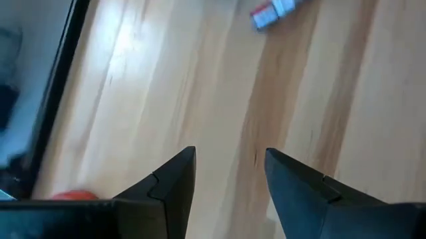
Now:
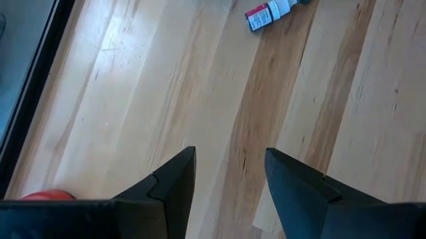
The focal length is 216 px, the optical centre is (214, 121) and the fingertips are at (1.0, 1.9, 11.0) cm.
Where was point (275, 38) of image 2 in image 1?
[281, 36]
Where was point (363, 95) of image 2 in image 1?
[370, 88]
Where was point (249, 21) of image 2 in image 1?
[254, 20]
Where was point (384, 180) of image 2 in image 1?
[395, 172]
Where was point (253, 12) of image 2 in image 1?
[258, 11]
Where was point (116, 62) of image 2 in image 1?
[128, 67]
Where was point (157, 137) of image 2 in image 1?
[170, 138]
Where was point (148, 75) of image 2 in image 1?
[159, 78]
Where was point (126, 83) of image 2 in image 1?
[139, 87]
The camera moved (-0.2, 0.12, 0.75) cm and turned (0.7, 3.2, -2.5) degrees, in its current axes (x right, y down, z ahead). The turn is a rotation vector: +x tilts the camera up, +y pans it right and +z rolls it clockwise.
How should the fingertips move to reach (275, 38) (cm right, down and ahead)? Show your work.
Same point in image 1: (281, 36)
Lens distortion: small
Without the rotation = (281, 36) rotated by (-0.7, -3.2, 2.5) degrees = (271, 43)
Disparity in y = 43 − 38 = 5 px, too small to triangulate
Estimated depth ≈ 20.7 cm
Right of the camera = (x − centre x) × depth / focal length = (275 − 214) × 20.7 / 216 = 5.8 cm
Down from the camera = (y − centre y) × depth / focal length = (38 − 121) × 20.7 / 216 = -8.0 cm
Offset = (right, down, depth) − fingertips = (5.8, -8.0, 20.7) − (1.0, 1.9, 11.0) = (4.8, -9.9, 9.7) cm
Between the fingers? no
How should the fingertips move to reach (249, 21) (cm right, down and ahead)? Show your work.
Same point in image 1: (254, 20)
Lens distortion: small
Without the rotation = (254, 20) rotated by (-0.7, -3.2, 2.5) degrees = (246, 26)
Disparity in y = 26 − 21 = 5 px, too small to triangulate
Estimated depth ≈ 20.3 cm
Right of the camera = (x − centre x) × depth / focal length = (249 − 214) × 20.3 / 216 = 3.3 cm
Down from the camera = (y − centre y) × depth / focal length = (21 − 121) × 20.3 / 216 = -9.4 cm
Offset = (right, down, depth) − fingertips = (3.3, -9.4, 20.3) − (1.0, 1.9, 11.0) = (2.3, -11.3, 9.3) cm
Between the fingers? no
